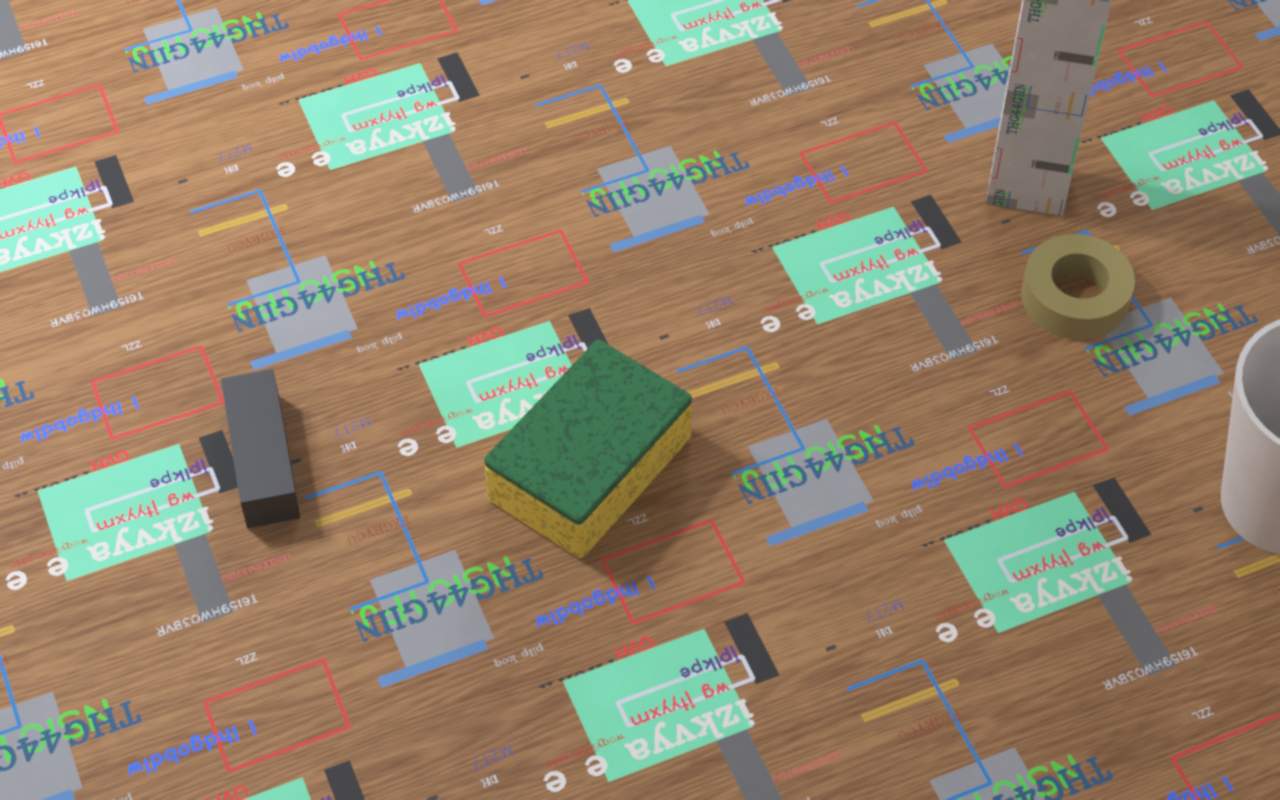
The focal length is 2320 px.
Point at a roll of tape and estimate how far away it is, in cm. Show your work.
Position in the image: (1069, 309)
Opposite edges: (1024, 275), (1130, 298)
Span in the image = sqrt((1130 - 1024)^2 + (298 - 275)^2) = 108 px
Real span: about 5.9 cm
Distance = focal length * real span / span in the image = 2320 * 5.9 / 108 = 126.7 cm
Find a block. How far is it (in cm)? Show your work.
Position in the image: (260, 449)
Opposite edges: (232, 453), (287, 443)
Span in the image = sqrt((287 - 232)^2 + (453 - 443)^2) = 56 px
Real span: about 2.9 cm
Distance = focal length * real span / span in the image = 2320 * 2.9 / 56 = 120.1 cm
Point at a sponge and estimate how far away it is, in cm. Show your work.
Position in the image: (588, 448)
Opposite edges: (522, 520), (654, 372)
Span in the image = sqrt((654 - 522)^2 + (520 - 372)^2) = 198 px
Real span: about 10.5 cm
Distance = focal length * real span / span in the image = 2320 * 10.5 / 198 = 123.0 cm
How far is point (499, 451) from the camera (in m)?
1.190
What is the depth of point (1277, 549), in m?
1.196
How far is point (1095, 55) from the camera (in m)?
1.225
